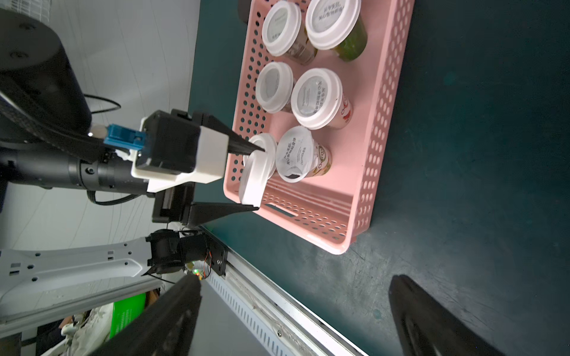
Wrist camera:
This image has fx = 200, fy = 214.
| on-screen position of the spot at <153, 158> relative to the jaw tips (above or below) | above |
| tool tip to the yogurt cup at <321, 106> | 0.201 m |
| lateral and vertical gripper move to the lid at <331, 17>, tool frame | right by 0.049 m, up by 0.141 m |
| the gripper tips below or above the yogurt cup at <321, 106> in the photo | below |
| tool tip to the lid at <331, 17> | 0.293 m |
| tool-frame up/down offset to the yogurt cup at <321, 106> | up by 0.047 m |
